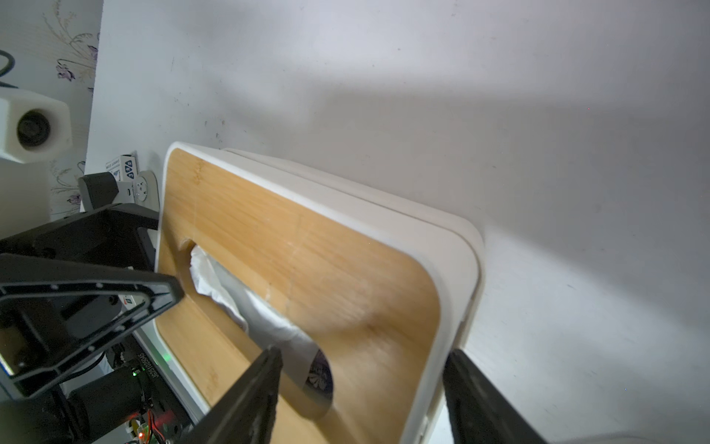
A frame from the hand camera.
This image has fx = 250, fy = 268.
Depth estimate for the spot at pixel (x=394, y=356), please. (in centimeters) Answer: 8.4 centimeters
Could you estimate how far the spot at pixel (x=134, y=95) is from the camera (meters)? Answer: 0.322 meters
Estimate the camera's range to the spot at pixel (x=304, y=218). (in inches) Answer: 3.8 inches
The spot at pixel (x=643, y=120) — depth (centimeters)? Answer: 11.9 centimeters
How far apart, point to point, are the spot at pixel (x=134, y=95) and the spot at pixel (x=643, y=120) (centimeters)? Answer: 48.5 centimeters
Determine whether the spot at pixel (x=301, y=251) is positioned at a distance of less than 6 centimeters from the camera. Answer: no
